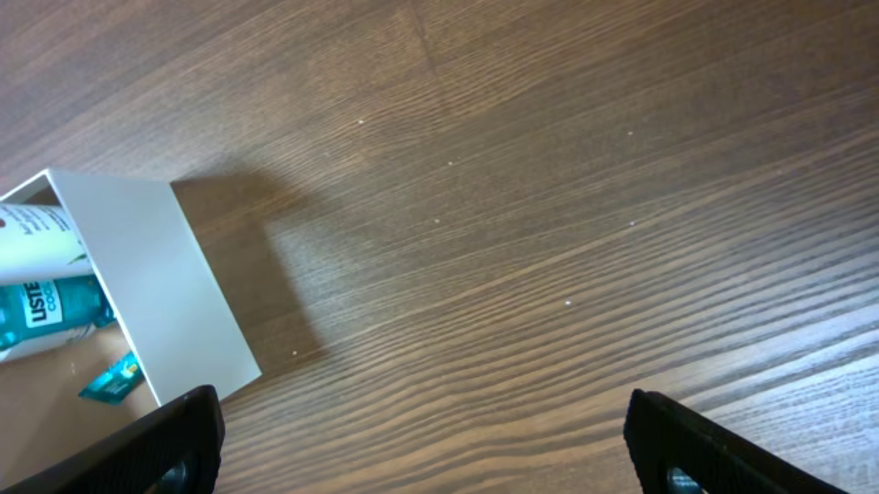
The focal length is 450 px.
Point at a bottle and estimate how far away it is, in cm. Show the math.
Position in the image: (41, 246)
Edges: (46, 206), (46, 279)
Size in pixels = 279 - 206 = 73 px
True size: about 4.7 cm
Distance from the camera = focal length * true size / size in pixels = 450 * 4.7 / 73 = 29.0 cm
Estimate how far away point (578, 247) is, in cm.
32.6
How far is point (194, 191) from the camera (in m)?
0.376
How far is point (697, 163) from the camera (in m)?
0.309
